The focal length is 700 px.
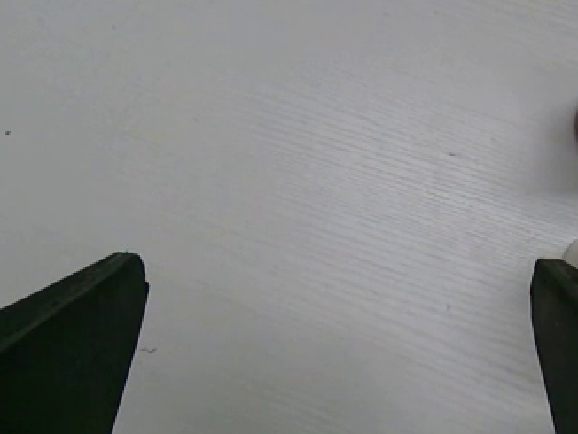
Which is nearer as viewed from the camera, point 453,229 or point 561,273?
point 561,273

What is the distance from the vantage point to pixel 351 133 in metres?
0.394

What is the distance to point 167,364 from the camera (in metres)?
0.375

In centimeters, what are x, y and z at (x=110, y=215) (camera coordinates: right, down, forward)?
(-9.6, -0.1, 39.3)

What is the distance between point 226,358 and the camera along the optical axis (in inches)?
14.73

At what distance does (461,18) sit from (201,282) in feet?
0.707

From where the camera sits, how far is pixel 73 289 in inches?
4.89

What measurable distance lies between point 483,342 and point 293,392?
10.4cm

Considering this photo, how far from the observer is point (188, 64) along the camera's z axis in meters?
0.407

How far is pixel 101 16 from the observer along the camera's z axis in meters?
0.416

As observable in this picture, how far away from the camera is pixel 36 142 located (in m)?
0.403

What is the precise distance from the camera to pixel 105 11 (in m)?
0.416

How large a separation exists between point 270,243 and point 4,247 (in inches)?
5.65

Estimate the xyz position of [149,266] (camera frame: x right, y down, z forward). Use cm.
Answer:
(-7.4, 2.7, 38.6)

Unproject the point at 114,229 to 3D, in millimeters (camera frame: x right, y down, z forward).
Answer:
(-94, 7, 391)

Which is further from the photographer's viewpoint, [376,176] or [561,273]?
[376,176]

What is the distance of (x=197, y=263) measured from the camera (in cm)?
38.5

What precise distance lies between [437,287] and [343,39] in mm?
154

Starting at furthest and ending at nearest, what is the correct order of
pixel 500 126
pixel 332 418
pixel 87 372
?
1. pixel 500 126
2. pixel 332 418
3. pixel 87 372

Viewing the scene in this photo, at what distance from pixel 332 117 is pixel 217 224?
88 mm

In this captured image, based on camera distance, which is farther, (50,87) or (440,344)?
(50,87)

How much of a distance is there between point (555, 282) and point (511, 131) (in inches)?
11.00

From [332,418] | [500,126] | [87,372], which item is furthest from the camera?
[500,126]
